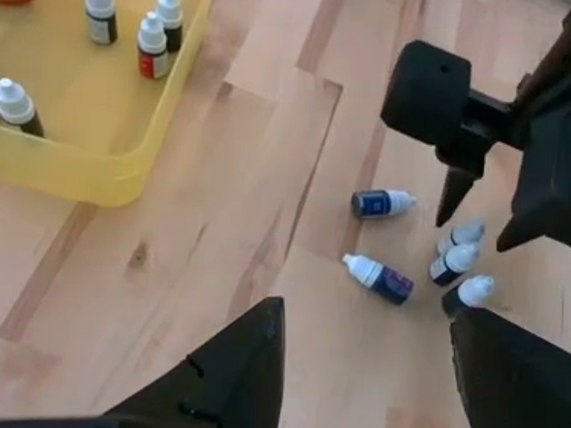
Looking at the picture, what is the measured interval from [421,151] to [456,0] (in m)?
0.21

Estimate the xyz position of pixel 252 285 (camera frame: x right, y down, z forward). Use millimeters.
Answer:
(-20, 45, 310)

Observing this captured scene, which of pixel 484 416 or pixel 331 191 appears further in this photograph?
pixel 331 191

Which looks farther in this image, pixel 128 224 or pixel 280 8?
pixel 280 8

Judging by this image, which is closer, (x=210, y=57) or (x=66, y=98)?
(x=66, y=98)

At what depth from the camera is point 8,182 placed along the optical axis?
309 mm

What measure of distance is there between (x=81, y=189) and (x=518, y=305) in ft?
0.99

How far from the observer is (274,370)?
0.287 ft

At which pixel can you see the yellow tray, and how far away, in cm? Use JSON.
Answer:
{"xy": [128, 171], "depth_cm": 27.7}

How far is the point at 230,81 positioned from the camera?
1.259 feet

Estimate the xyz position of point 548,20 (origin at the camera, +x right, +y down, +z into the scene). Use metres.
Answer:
(0.291, -0.214, 0.527)

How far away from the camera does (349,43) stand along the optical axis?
0.43m

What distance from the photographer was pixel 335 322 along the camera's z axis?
1.015 feet

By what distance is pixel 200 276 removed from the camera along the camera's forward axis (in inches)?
12.04

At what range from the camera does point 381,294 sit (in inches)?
12.78

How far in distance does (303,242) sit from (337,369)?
8.6 cm

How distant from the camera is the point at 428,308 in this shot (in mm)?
328

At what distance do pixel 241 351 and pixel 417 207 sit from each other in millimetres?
308
